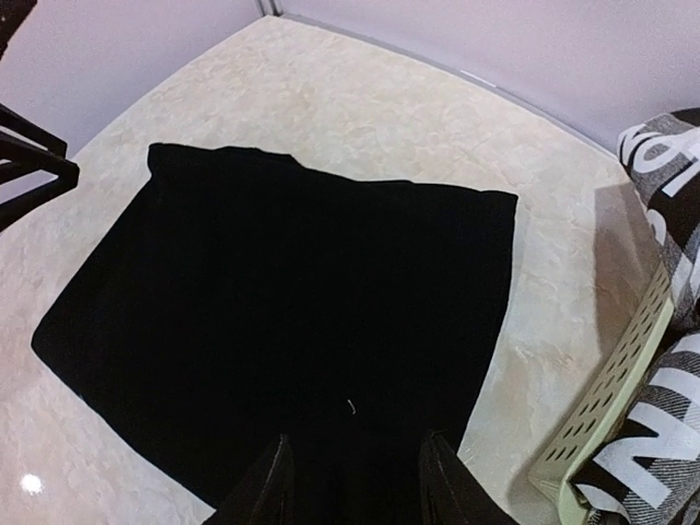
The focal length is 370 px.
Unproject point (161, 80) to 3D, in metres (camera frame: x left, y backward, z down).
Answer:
(0.295, -0.480, -0.279)

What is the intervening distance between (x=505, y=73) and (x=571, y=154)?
11.1 cm

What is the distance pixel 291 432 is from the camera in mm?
200

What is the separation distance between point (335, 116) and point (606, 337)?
0.289m

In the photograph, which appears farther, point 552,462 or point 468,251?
point 468,251

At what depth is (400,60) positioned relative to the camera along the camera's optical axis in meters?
0.362

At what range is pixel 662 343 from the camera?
118 millimetres

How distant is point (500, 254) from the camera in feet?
0.762

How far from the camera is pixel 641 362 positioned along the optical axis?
0.370 feet

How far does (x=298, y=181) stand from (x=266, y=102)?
0.142 metres

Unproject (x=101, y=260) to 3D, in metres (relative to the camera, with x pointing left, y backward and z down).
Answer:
(0.224, -0.282, 0.000)

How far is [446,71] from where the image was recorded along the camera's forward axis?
13.43 inches

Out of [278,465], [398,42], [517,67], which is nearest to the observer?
[278,465]

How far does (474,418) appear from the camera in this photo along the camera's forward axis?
192 millimetres

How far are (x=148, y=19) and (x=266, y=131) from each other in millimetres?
314

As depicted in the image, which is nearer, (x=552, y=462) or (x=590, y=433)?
(x=590, y=433)

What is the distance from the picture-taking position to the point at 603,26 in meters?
0.202
